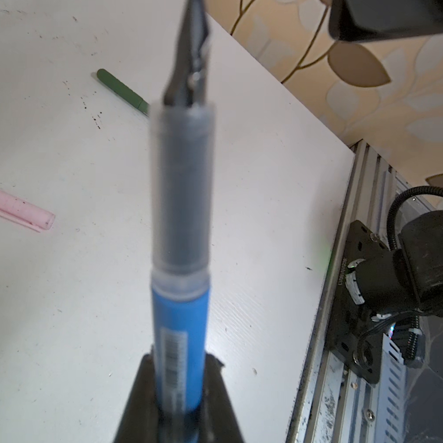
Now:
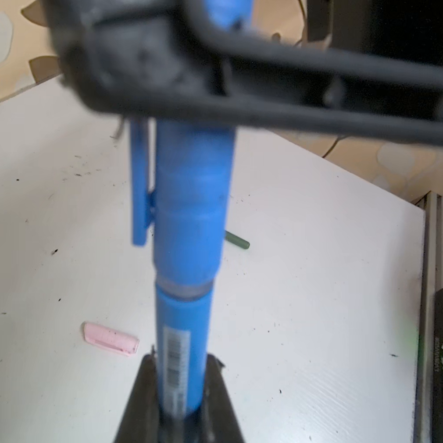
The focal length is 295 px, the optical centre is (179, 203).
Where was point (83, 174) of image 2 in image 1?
out of view
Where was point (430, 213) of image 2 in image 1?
[358, 158]
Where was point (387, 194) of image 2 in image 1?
[329, 132]
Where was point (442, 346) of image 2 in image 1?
[348, 265]
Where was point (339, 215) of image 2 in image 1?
[285, 139]
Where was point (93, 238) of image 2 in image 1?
[5, 92]
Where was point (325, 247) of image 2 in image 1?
[267, 165]
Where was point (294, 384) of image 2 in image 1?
[219, 282]
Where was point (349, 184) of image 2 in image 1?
[298, 114]
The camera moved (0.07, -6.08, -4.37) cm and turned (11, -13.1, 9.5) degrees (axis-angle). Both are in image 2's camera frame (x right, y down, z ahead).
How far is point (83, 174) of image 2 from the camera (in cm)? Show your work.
In image 1: out of view, so can't triangulate
Depth by eye ≈ 43.9 cm
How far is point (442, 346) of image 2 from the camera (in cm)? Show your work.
In image 1: (348, 265)
Lens distortion: small, but non-square pixels can throw off triangulation
Depth by eye ≈ 34.7 cm
